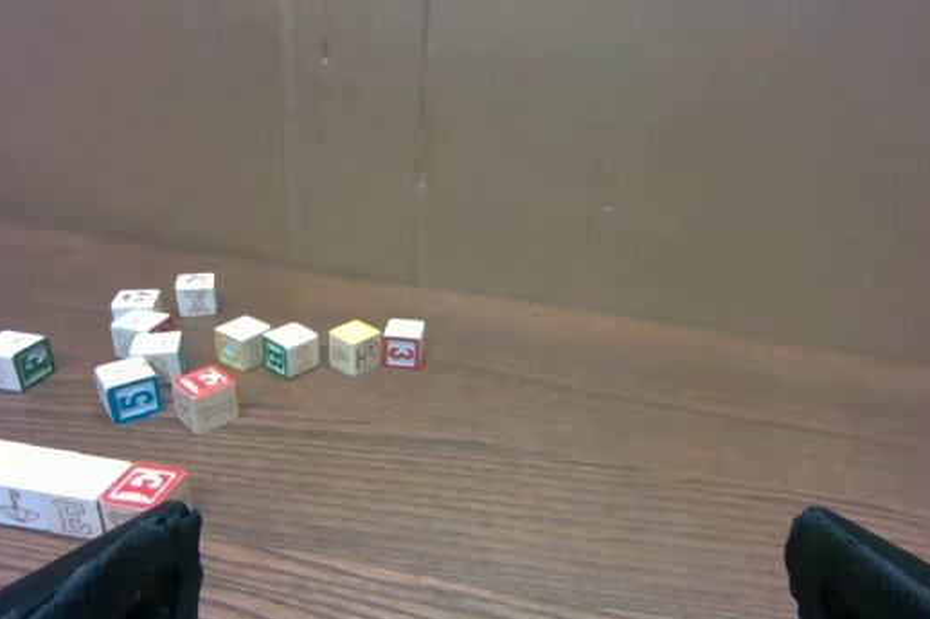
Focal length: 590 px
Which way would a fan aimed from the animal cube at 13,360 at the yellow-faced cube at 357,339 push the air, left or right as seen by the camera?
right
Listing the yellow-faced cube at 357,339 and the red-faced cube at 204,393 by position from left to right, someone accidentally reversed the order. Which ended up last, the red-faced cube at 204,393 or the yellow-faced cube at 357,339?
the red-faced cube
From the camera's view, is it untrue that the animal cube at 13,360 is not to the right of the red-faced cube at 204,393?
no
